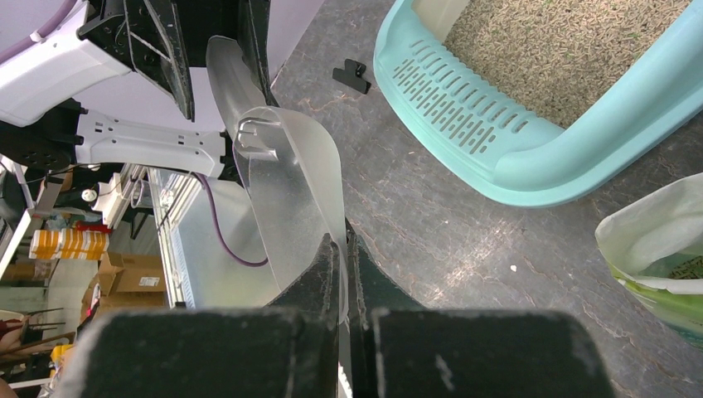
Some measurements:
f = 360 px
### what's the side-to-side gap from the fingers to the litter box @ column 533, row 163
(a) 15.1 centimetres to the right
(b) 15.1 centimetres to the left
a

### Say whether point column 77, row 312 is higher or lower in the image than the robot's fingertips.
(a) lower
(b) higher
a

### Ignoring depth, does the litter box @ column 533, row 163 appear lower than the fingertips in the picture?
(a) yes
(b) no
b

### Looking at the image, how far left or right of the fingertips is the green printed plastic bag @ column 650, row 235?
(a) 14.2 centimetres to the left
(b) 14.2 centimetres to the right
b

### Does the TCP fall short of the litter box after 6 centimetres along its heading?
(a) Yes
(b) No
a

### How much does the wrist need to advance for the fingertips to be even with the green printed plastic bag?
0.9 centimetres

